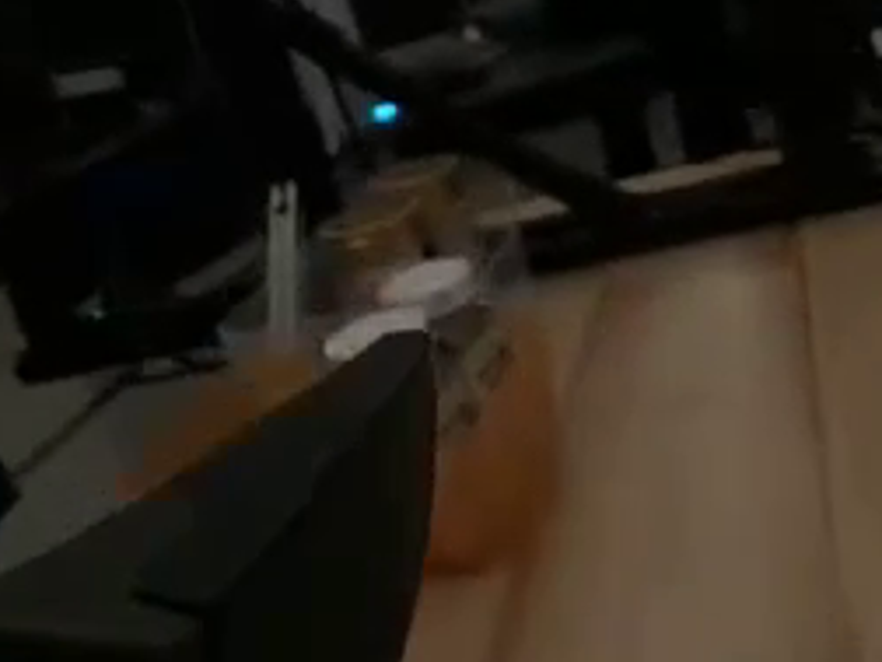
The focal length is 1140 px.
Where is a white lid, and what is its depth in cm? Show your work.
Location: (432, 285)
Opposite edges: (379, 297), (476, 281)
Size in pixels = sqrt((476 - 379)^2 + (297 - 281)^2) = 98 px
Real size ≈ 4.4 cm
Depth = focal length * real size / size in pixels = 1140 * 4.4 / 98 = 51.2 cm
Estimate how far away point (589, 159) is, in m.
1.16
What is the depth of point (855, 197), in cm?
76.9
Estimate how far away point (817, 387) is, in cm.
55.4
